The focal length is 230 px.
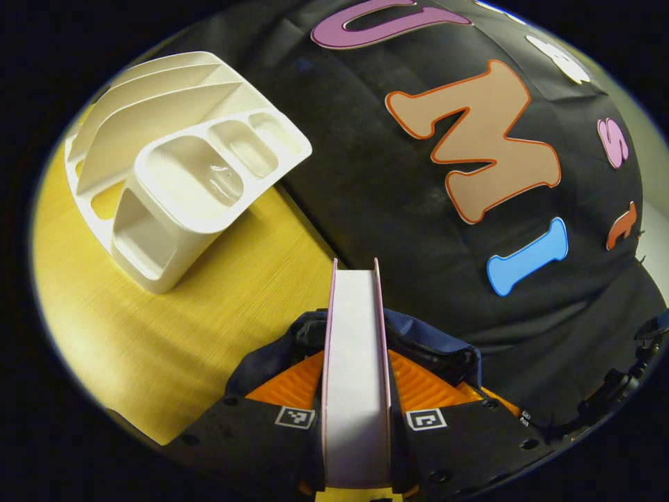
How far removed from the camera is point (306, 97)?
13.52 inches

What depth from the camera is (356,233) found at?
1.646ft

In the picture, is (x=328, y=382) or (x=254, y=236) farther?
(x=254, y=236)

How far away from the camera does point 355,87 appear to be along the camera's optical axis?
305mm

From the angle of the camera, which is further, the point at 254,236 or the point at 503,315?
the point at 503,315

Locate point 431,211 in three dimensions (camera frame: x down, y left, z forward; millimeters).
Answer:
(-95, -199, 427)

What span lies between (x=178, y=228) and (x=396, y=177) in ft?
1.24

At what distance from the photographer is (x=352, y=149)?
1.235ft

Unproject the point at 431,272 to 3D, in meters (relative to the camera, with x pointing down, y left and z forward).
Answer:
(0.063, -0.243, 0.525)

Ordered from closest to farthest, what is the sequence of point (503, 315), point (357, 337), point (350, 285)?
point (357, 337) < point (350, 285) < point (503, 315)

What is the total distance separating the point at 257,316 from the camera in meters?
0.29

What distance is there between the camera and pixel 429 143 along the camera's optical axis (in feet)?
1.08

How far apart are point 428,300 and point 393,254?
0.21 metres

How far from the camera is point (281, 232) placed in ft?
1.40

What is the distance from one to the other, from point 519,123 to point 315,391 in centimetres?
51.6

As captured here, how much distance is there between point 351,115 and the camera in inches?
13.35

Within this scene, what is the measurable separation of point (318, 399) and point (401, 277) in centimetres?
51.0

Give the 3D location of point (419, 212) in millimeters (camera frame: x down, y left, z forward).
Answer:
(-93, -176, 433)

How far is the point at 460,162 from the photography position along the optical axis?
1.109ft

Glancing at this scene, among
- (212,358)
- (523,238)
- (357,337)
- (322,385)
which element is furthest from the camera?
(523,238)

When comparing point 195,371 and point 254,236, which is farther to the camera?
point 254,236

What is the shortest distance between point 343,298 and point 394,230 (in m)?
0.36

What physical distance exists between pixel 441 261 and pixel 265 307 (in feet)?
1.36
